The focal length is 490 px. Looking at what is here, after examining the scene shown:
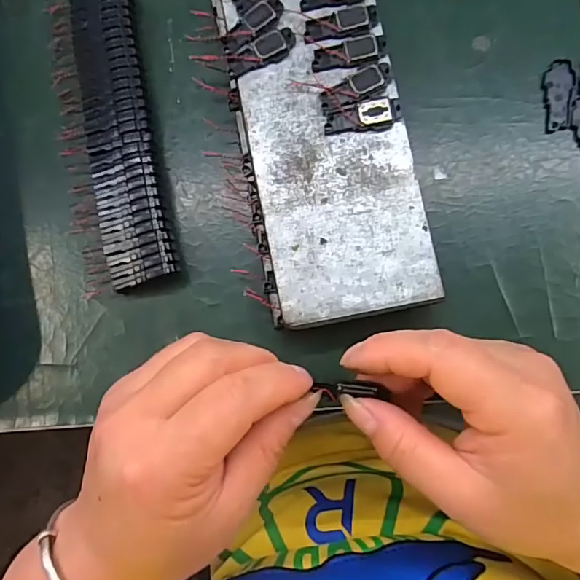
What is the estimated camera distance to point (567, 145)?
10.28 inches

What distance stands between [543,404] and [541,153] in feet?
0.519

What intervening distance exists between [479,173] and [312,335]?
0.127 meters

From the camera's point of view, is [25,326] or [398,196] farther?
[25,326]

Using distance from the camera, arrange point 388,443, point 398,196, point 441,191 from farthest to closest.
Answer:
point 441,191 → point 398,196 → point 388,443

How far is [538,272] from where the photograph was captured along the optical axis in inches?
10.03

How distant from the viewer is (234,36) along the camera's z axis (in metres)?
0.258

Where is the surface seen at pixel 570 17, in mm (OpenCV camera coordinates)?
(157, -152, 270)

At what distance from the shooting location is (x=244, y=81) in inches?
10.07

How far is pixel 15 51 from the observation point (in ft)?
1.001

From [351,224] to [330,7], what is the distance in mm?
115

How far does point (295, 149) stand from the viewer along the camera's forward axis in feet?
0.816

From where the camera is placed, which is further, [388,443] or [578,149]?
[578,149]

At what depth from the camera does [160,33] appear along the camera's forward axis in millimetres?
295

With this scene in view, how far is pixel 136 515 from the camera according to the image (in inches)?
6.29

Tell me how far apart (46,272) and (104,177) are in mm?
65

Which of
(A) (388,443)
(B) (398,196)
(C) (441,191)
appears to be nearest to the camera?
(A) (388,443)

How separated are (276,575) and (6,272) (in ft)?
0.739

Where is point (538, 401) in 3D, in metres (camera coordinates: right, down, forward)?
(0.084, 0.038, 0.164)

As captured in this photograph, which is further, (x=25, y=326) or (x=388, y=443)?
(x=25, y=326)

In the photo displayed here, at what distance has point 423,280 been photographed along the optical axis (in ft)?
0.772

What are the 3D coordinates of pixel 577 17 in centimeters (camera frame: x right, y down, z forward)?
(16.0, -15.1, 26.9)

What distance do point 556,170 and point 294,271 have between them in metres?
0.152
